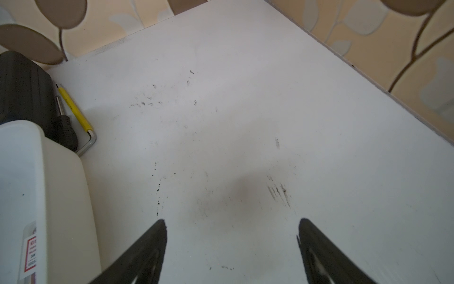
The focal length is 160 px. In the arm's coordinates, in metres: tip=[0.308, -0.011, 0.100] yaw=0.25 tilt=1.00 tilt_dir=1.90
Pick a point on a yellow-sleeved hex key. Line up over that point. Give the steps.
Yellow-sleeved hex key: pixel (73, 108)
Where the gripper would land: (242, 233)
Offset right in the image ≈ -0.286 m
Offset up in the image ≈ 0.175 m
Image right, in the arm's axes = (cos(yaw), sin(yaw)) = (cos(0.25), sin(0.25)) = (0.969, 0.247)
Image up, in the arm's axes = (-sin(yaw), cos(yaw)) = (-0.247, 0.969)
Move = offset right × image right + offset up × image up = -0.286 × (0.969, 0.247) + 0.175 × (-0.247, 0.969) = (-0.320, 0.099) m
Target = tip + move = (0.308, -0.011) + (-0.320, 0.099) = (-0.012, 0.088) m
Length of the move = √((-0.320)² + 0.099²) = 0.335 m
Lined up already (within 0.02 m)? 0.335 ≥ 0.02, so no
